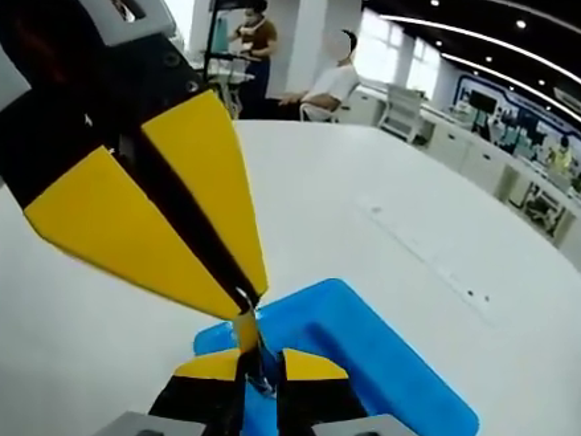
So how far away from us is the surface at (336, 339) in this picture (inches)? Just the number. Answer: 8.5
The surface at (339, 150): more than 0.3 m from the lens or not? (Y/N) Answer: Y
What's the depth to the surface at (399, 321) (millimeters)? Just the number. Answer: 260
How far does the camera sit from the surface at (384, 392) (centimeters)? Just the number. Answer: 17.9
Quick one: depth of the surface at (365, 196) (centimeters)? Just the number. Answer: 48.1
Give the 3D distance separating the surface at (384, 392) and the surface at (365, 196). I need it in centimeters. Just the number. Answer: 35.3
